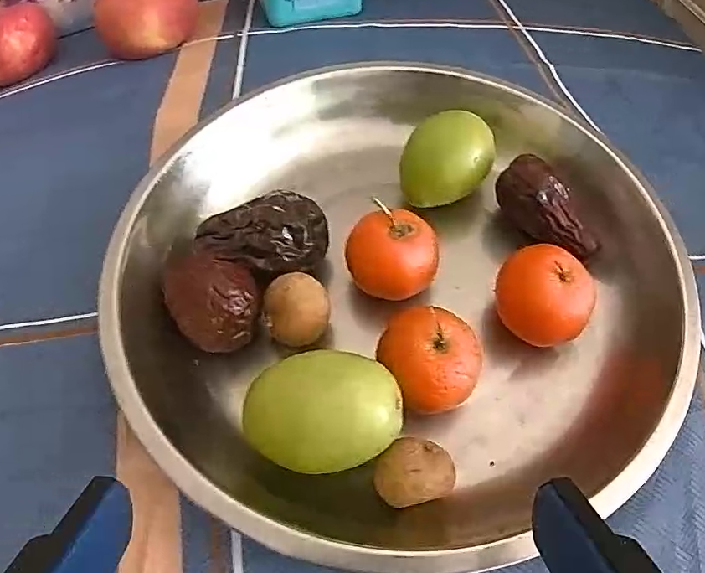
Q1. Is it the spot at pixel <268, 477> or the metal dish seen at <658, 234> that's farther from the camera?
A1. the metal dish seen at <658, 234>

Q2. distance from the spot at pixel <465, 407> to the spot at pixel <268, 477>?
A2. 74 mm

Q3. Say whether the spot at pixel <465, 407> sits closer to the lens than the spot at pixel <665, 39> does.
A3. yes

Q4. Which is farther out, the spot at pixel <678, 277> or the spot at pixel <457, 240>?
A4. the spot at pixel <457, 240>

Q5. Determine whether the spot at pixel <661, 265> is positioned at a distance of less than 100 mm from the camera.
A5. no

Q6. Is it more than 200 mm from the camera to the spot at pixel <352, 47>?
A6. yes

